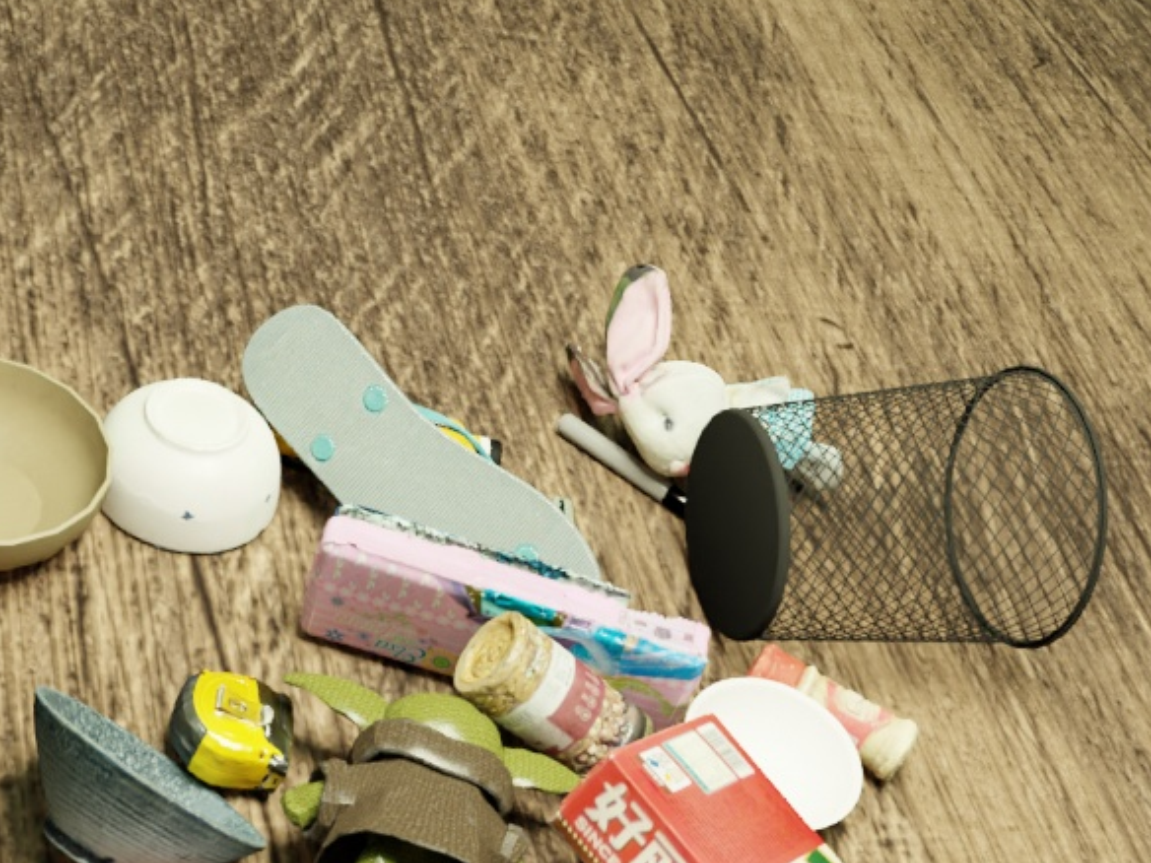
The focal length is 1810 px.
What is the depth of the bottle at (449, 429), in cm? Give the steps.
Endpoints: (272, 437), (499, 442)
True size ≈ 14.4 cm
Size in pixels = √((499 − 272)² + (442 − 437)²) = 227 px
Distance = focal length × true size / size in pixels = 1810 × 14.4 / 227 = 114.8 cm
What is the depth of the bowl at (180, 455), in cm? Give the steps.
Endpoints: (108, 465), (281, 465)
True size ≈ 10.3 cm
Size in pixels = 281 − 108 = 173 px
Distance = focal length × true size / size in pixels = 1810 × 10.3 / 173 = 107.8 cm
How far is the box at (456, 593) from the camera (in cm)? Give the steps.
Endpoints: (311, 562), (703, 678)
True size ≈ 23.7 cm
Size in pixels = √((703 − 311)² + (678 − 562)²) = 409 px
Distance = focal length × true size / size in pixels = 1810 × 23.7 / 409 = 104.9 cm
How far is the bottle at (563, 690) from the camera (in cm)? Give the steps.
Endpoints: (476, 629), (627, 744)
True size ≈ 10.6 cm
Size in pixels = √((627 − 476)² + (744 − 629)²) = 190 px
Distance = focal length × true size / size in pixels = 1810 × 10.6 / 190 = 101.0 cm
